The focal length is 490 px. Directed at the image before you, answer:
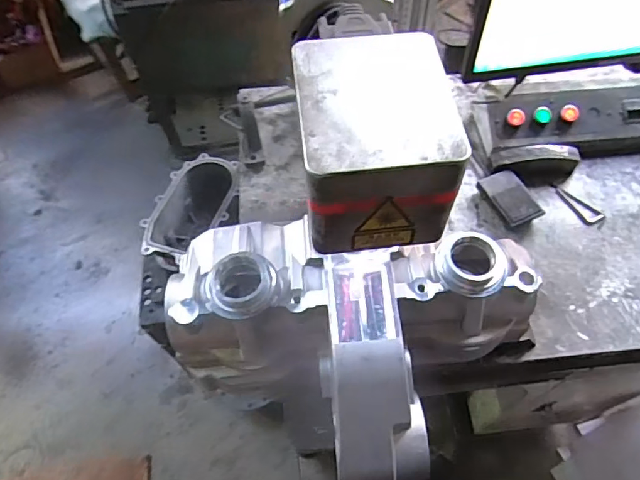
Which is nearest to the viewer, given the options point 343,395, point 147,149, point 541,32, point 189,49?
point 343,395

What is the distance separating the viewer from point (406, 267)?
1.988 feet

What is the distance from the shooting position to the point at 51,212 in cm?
186.6

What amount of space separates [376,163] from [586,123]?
2.492ft

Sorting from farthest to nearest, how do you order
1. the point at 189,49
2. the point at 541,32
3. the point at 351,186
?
the point at 189,49 > the point at 541,32 > the point at 351,186

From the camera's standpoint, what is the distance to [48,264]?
5.731 feet

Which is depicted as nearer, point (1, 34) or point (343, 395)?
point (343, 395)

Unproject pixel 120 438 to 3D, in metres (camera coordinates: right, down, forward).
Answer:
(-0.578, 0.580, 1.459)

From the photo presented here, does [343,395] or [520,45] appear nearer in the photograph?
[343,395]

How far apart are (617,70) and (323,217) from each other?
100.2cm

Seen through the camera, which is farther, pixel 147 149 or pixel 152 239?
pixel 147 149

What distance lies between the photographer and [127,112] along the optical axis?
2.126 metres

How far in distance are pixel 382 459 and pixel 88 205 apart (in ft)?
5.464

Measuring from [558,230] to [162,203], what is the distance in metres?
0.827

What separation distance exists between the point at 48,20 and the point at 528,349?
2397mm

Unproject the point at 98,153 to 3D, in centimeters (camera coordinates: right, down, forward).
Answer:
(-88.3, -34.6, 201.1)

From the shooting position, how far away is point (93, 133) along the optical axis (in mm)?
2074

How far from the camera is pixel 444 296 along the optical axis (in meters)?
0.607

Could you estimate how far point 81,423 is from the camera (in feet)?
4.889

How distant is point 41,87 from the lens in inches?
88.87

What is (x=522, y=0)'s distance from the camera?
85.6 centimetres

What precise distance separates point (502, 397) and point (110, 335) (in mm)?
1215

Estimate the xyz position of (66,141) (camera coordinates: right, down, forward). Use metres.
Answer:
(-1.037, -0.407, 2.070)
